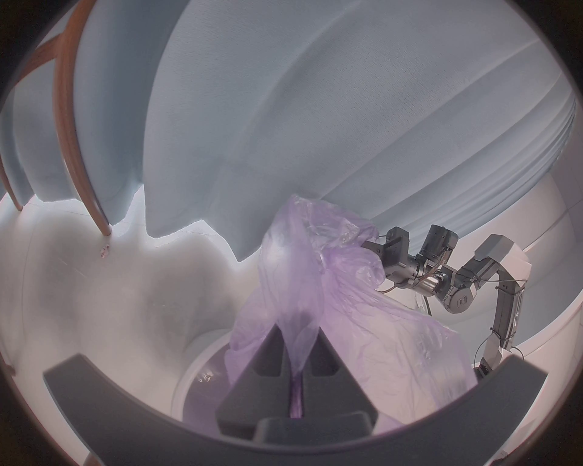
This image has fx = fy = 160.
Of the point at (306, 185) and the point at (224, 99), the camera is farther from the point at (306, 185).
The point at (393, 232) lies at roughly 25.0 cm from the camera.
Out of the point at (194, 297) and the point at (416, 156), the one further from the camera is the point at (194, 297).
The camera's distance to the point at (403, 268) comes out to 19.6 cm.
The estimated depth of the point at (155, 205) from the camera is 20.7 cm.
